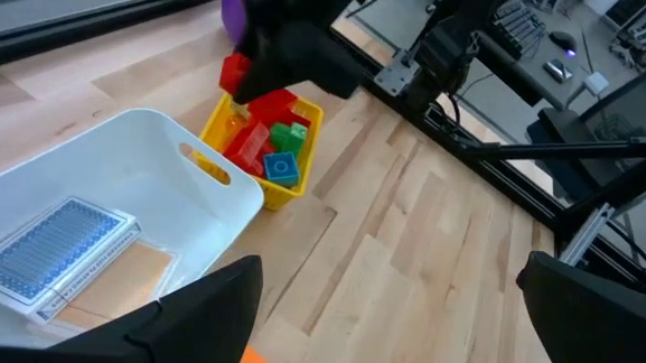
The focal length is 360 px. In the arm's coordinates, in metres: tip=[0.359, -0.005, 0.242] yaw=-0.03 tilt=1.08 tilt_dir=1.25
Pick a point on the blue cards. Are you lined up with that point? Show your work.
Blue cards: at (54, 240)
Going straight down, the gripper lands: below the image
Error right in the image ≈ -0.149 m
Error up in the image ≈ 0.090 m
Image right, in the arm's axes = (cos(yaw), sin(yaw)) = (cos(-0.03), sin(-0.03)) = (1.000, -0.030)
Image up, in the arm's axes = (-sin(yaw), cos(yaw)) = (0.030, 1.000)
Move = error right × image right + error up × image up = -0.149 × (1.000, -0.030) + 0.090 × (0.030, 1.000) = (-0.146, 0.094) m
Target = tip + move = (0.359, -0.005) + (-0.146, 0.094) = (0.213, 0.089) m
Length of the move = √((-0.146)² + 0.094²) = 0.174 m
Lined up (within 0.02 m)? 0.174 ≥ 0.02, so no
